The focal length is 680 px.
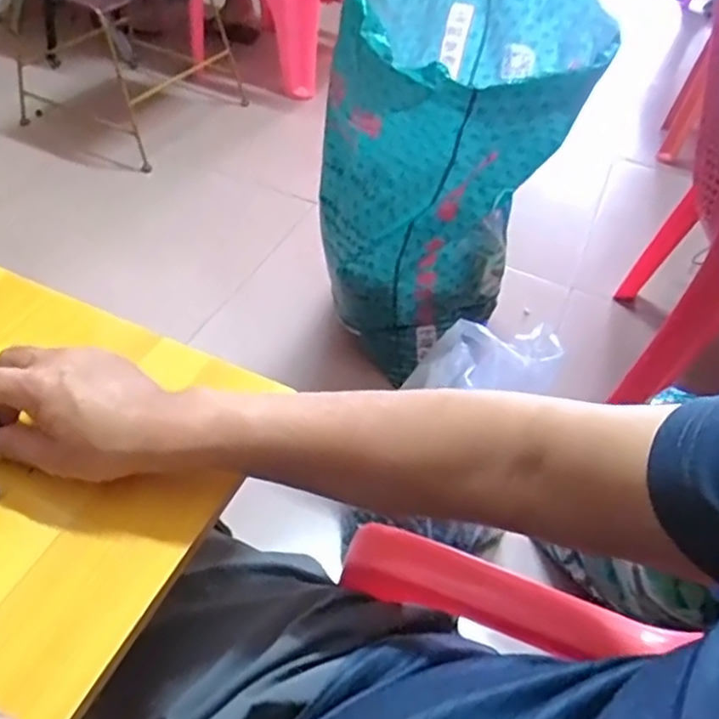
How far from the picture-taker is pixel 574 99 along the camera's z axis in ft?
2.595

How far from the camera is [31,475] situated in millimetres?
451

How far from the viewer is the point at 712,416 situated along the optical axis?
293 millimetres

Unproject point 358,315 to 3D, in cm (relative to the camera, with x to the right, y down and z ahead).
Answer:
(-0.2, -7.1, 109.0)

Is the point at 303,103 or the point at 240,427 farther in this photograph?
the point at 303,103

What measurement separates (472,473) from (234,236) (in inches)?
52.52

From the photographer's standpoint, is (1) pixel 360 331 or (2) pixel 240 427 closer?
(2) pixel 240 427

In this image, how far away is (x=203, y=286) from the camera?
170.0 centimetres

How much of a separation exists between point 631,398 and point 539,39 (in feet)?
2.096

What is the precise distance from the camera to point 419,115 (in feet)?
2.575

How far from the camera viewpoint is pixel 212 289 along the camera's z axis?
1.699m

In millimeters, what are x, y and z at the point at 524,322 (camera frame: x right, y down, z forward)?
(329, -74, 1345)

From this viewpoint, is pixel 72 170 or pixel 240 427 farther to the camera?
pixel 72 170

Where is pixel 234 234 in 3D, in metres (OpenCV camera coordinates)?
(-0.296, -0.297, 1.613)

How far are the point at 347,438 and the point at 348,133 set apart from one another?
60.5 cm

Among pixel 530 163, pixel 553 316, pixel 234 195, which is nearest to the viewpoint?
pixel 530 163

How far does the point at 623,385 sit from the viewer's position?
1.235 metres

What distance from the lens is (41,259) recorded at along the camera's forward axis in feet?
5.447

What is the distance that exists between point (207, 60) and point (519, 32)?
115.1 centimetres

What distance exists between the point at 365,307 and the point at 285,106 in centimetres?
100.3

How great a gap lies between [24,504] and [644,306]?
1.248 meters

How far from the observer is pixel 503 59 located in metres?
1.005

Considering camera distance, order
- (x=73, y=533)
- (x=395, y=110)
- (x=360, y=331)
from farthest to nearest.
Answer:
1. (x=360, y=331)
2. (x=395, y=110)
3. (x=73, y=533)
